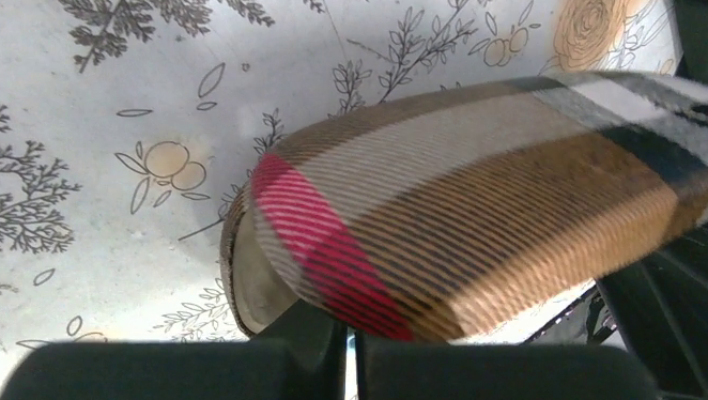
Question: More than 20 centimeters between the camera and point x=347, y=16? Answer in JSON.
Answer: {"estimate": false}

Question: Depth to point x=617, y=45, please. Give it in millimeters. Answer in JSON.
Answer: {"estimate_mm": 183}

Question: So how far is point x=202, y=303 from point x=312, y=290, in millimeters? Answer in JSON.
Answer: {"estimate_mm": 78}

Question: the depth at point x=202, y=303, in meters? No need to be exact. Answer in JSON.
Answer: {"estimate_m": 0.14}

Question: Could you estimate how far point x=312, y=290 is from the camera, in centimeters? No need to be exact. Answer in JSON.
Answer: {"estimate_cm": 8}

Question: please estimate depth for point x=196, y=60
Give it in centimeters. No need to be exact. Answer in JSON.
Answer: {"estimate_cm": 10}

